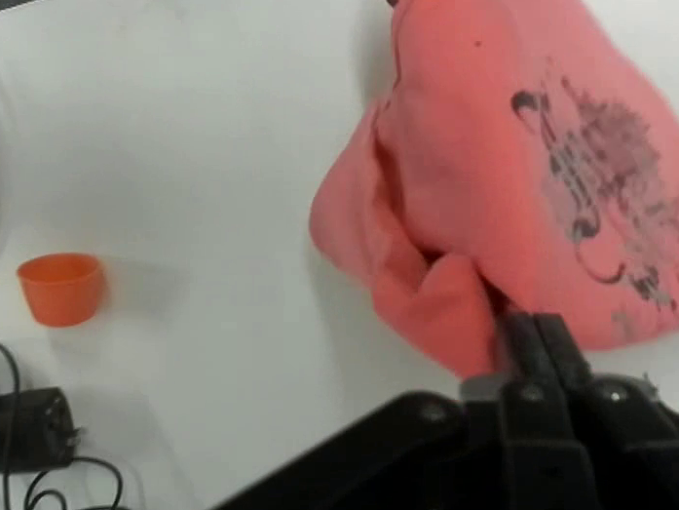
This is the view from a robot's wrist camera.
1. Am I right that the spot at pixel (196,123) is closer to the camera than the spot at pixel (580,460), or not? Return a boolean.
False
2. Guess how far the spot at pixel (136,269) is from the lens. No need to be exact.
Around 58 centimeters.
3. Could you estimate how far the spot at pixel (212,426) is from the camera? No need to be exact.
Around 61 centimeters.
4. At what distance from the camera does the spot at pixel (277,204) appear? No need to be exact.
Around 55 centimeters.
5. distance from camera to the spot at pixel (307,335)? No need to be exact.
Around 58 centimeters.
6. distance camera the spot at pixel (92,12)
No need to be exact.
Around 54 centimeters.
